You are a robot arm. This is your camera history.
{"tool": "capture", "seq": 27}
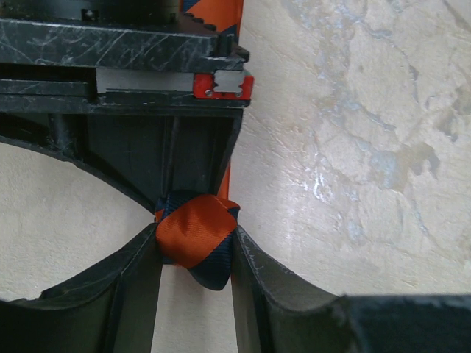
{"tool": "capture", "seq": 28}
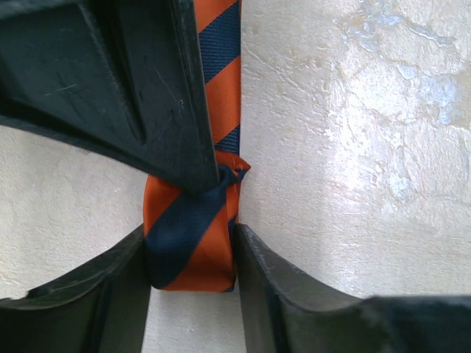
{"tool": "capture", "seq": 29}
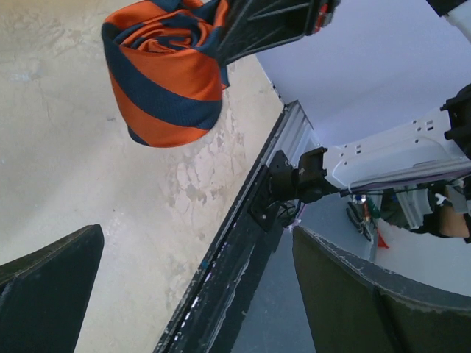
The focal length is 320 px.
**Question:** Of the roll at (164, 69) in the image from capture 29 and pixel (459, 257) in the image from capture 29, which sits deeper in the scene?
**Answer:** Pixel (459, 257) in the image from capture 29.

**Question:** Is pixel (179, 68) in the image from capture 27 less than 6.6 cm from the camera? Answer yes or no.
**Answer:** No

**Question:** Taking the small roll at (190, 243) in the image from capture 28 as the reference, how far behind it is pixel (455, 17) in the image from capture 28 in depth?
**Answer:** Roughly 3.2 cm.

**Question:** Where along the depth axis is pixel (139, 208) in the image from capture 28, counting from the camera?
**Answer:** That's 15.6 cm.

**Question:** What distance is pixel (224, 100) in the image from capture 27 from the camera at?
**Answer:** Close to 10.4 cm.

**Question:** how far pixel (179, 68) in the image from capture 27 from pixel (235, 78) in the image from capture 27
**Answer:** Looks like 1.7 cm.

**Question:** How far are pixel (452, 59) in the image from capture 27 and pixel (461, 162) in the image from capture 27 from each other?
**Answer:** roughly 7.1 cm

